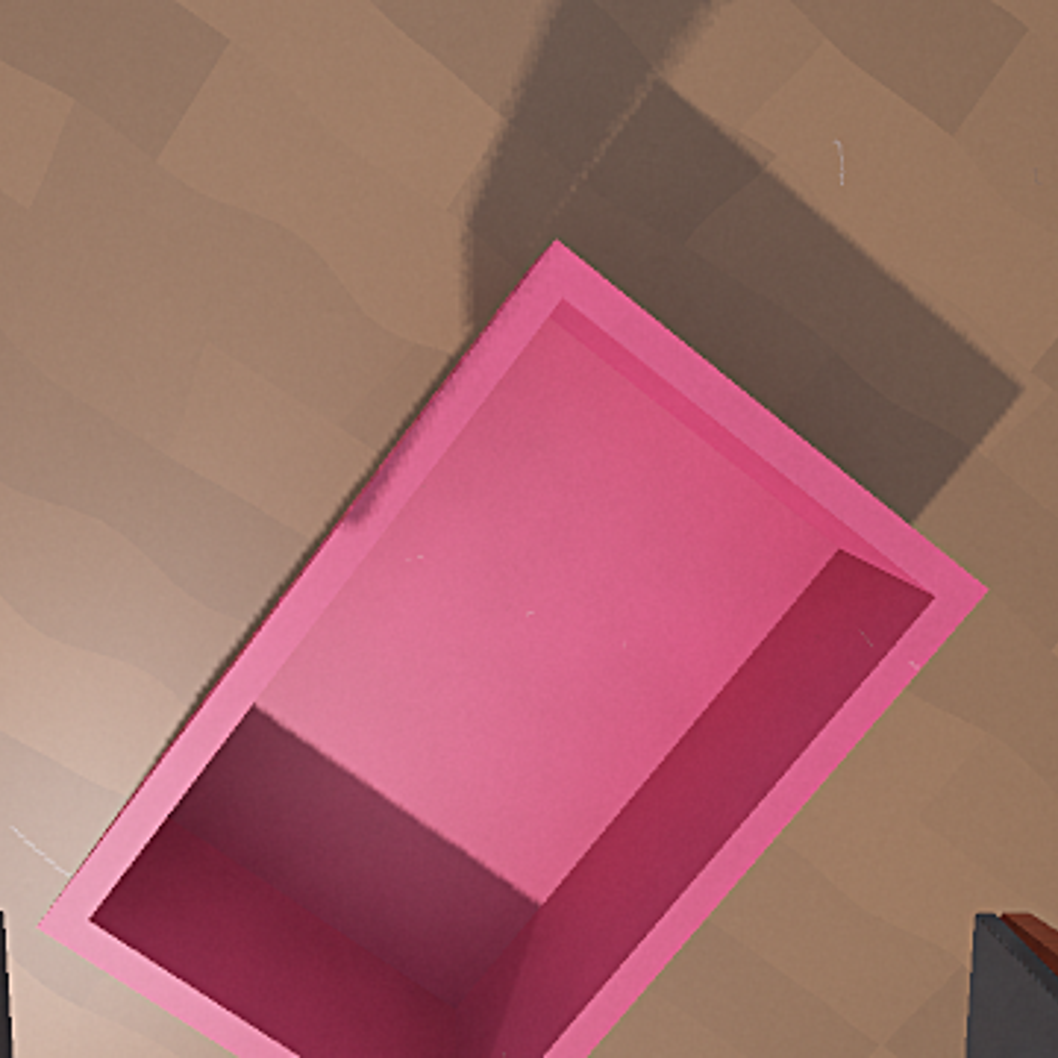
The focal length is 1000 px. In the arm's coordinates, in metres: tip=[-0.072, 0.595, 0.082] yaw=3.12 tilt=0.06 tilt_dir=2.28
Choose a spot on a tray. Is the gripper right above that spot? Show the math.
Tray: at (515, 709)
Going straight down, the gripper lands at: (468, 666)
Gap right in the picture ≈ 0.009 m
Gap up in the picture ≈ -0.009 m
Picture right, in the arm's axes = (cos(yaw), sin(yaw)) = (cos(3.12), sin(3.12)) = (-1.000, 0.022)
Picture up, in the arm's axes = (-sin(yaw), cos(yaw)) = (-0.022, -1.000)
Move = gap right × picture right + gap up × picture up = 0.009 × (-1.000, 0.022) + (-0.009) × (-0.022, -1.000) = (-0.009, 0.009) m
Target = tip + move = (-0.072, 0.595) + (-0.009, 0.009) = (-0.081, 0.604) m
Length of the move = √((-0.009)² + 0.009²) = 0.013 m
Lined up (within 0.02 m)? 0.013 < 0.02, so yes
